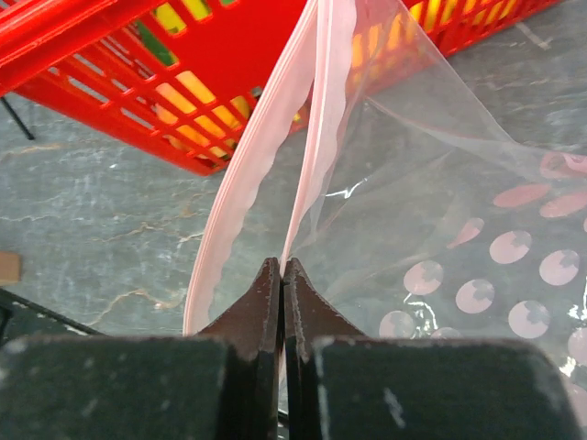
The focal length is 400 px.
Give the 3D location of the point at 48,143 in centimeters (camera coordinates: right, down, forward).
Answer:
(-28.2, -8.8, 44.8)

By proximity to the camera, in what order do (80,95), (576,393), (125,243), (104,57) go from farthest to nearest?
(125,243)
(576,393)
(80,95)
(104,57)

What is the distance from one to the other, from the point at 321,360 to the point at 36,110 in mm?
549

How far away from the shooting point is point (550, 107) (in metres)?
0.337

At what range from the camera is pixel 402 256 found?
13.47 inches

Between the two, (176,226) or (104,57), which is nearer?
(104,57)

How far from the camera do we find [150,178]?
40.6 cm

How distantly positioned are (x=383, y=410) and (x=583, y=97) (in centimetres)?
40.1

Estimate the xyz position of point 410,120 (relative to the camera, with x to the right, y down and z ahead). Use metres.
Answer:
(0.105, -0.090, 0.359)

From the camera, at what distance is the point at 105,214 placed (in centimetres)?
40.7

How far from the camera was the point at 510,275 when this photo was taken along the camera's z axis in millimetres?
316

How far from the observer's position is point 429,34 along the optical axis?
1.017 feet

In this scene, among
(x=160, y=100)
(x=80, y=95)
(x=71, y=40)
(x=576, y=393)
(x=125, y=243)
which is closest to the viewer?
(x=71, y=40)

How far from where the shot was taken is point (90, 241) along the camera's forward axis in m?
0.403

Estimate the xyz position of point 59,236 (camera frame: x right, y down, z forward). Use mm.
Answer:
(-248, 17, 413)

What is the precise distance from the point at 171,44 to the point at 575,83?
0.331 meters

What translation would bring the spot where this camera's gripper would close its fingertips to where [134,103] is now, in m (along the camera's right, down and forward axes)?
(-0.092, -0.088, 0.088)

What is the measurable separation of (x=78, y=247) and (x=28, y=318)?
86mm

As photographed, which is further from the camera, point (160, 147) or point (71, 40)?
point (160, 147)

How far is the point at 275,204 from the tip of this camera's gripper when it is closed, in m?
0.222

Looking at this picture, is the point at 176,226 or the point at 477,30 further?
the point at 176,226

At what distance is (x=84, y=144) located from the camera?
436mm

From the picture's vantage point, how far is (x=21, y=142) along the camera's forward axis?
456mm

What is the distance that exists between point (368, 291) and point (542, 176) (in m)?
0.171

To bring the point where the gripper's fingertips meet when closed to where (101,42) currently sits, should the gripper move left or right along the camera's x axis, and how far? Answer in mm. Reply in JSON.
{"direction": "left", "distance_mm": 88}

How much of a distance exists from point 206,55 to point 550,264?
0.293m

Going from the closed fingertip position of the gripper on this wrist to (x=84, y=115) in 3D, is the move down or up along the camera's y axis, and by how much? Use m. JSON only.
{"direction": "up", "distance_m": 0.079}
